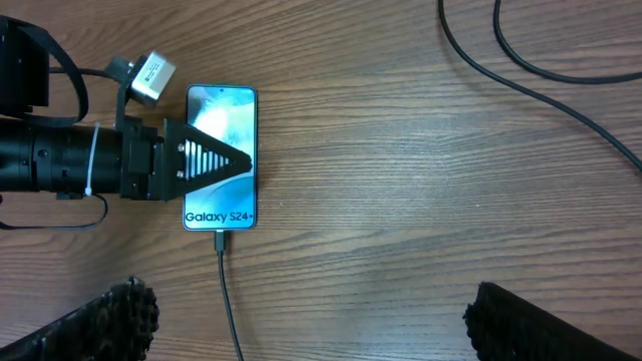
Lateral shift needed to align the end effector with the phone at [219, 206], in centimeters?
10.9 cm to the left

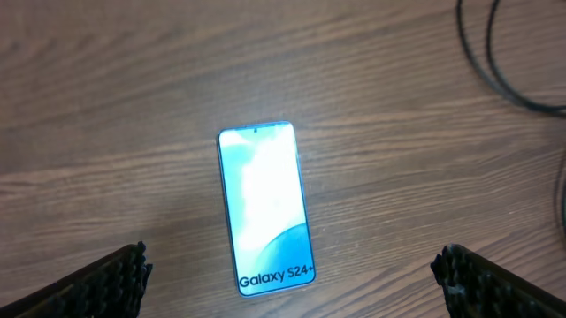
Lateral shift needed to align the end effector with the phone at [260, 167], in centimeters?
2.3 cm to the left

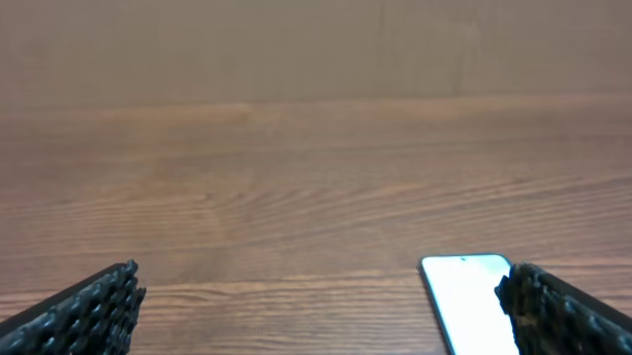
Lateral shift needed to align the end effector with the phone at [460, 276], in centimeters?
12.4 cm to the right

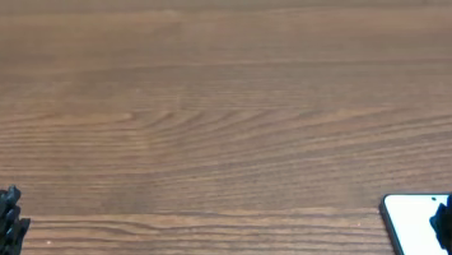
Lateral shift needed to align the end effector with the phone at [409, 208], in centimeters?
13.7 cm to the right

